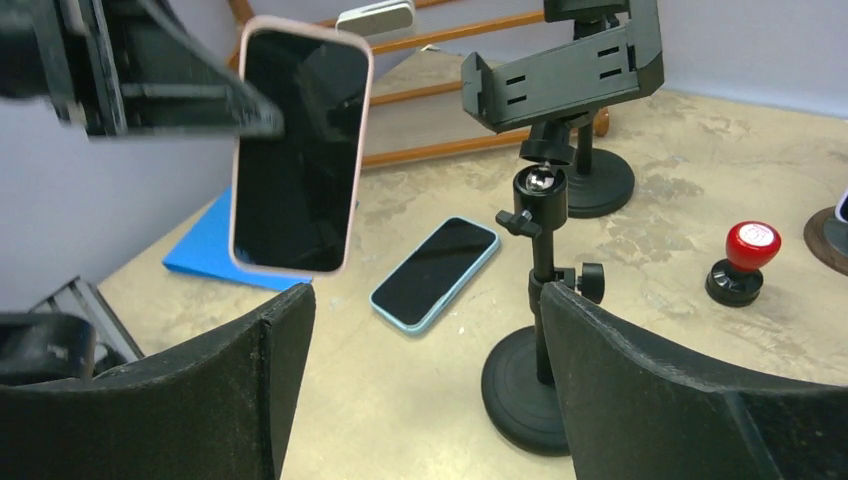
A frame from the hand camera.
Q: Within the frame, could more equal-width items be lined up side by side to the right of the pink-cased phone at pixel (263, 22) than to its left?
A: Yes.
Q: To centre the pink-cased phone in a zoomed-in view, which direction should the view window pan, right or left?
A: Left.
